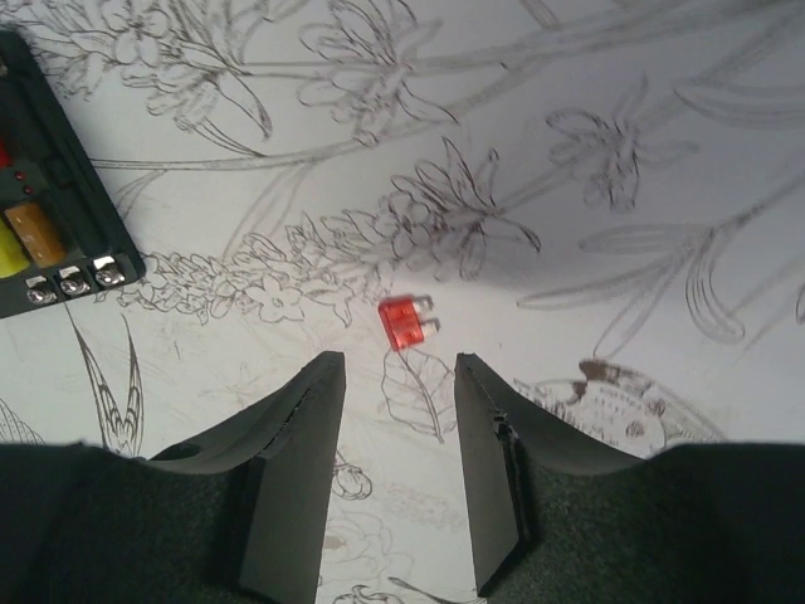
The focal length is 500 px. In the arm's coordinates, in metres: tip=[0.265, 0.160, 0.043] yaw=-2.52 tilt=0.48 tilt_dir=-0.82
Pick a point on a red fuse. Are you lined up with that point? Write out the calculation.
Red fuse: at (406, 330)
Spot straight below the gripper: (398, 314)
Gap right in the picture ~ 0.003 m
Gap up in the picture ~ -0.006 m
Picture right, in the arm's axes = (cos(yaw), sin(yaw)) = (cos(-2.52), sin(-2.52)) = (-0.813, -0.582)
Picture up, in the arm's axes = (-sin(yaw), cos(yaw)) = (0.582, -0.813)
Move = gap right * picture right + gap up * picture up = 0.003 * (-0.813, -0.582) + (-0.006) * (0.582, -0.813) = (-0.006, 0.003) m
New position = tip + move = (0.265, 0.160) + (-0.006, 0.003) = (0.259, 0.163) m
Distance to move = sqrt((-0.006)**2 + 0.003**2) = 0.007 m
Lined up (within 0.02 m)? 0.007 < 0.02, so yes
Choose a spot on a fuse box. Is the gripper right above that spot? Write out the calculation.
Fuse box: at (68, 248)
Spot straight below the gripper: (398, 314)
Gap right in the picture ~ -0.106 m
Gap up in the picture ~ 0.030 m
Picture right, in the arm's axes = (cos(yaw), sin(yaw)) = (cos(-2.52), sin(-2.52)) = (-0.813, -0.582)
Picture up, in the arm's axes = (-sin(yaw), cos(yaw)) = (0.582, -0.813)
Move = gap right * picture right + gap up * picture up = -0.106 * (-0.813, -0.582) + 0.030 * (0.582, -0.813) = (0.104, 0.037) m
New position = tip + move = (0.265, 0.160) + (0.104, 0.037) = (0.369, 0.197) m
Distance to move = sqrt(0.104**2 + 0.037**2) = 0.110 m
Lined up (within 0.02 m)? 0.110 >= 0.02, so no
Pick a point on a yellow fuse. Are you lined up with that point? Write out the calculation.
Yellow fuse: at (13, 257)
Spot straight below the gripper: (398, 314)
Gap right in the picture ~ -0.121 m
Gap up in the picture ~ 0.029 m
Picture right, in the arm's axes = (cos(yaw), sin(yaw)) = (cos(-2.52), sin(-2.52)) = (-0.813, -0.582)
Picture up, in the arm's axes = (-sin(yaw), cos(yaw)) = (0.582, -0.813)
Move = gap right * picture right + gap up * picture up = -0.121 * (-0.813, -0.582) + 0.029 * (0.582, -0.813) = (0.115, 0.047) m
New position = tip + move = (0.265, 0.160) + (0.115, 0.047) = (0.380, 0.207) m
Distance to move = sqrt(0.115**2 + 0.047**2) = 0.124 m
Lined up (within 0.02 m)? 0.124 >= 0.02, so no
